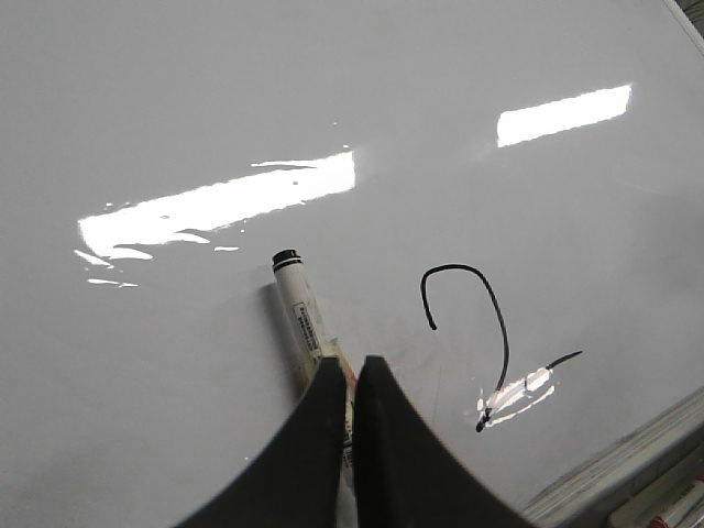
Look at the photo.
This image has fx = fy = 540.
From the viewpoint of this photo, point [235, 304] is 26.6 centimetres away.
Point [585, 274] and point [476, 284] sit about 9.3 centimetres from each other.
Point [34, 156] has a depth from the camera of 26.1 centimetres.
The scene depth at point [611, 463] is 31.2 centimetres.
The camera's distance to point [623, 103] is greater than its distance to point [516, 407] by 17.0 centimetres.
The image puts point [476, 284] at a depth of 33.0 centimetres.
